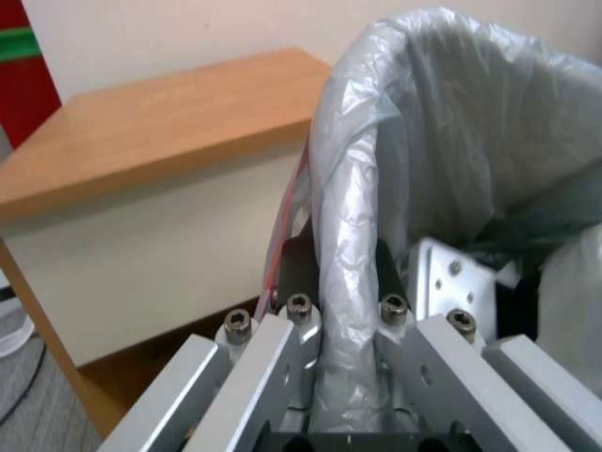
the surface at 81,46 or the surface at 350,108 farther away:
the surface at 81,46
the surface at 175,315 observed depth:
36 cm
depth reading for the surface at 437,107:
12 cm
3D dist the surface at 175,315 to the surface at 47,334:
13 cm
the surface at 120,333 / the surface at 81,46 distance:
40 cm
foreground pick, the surface at 131,27 vs the surface at 47,334:
the surface at 47,334
the surface at 120,333 z-depth:
34 cm
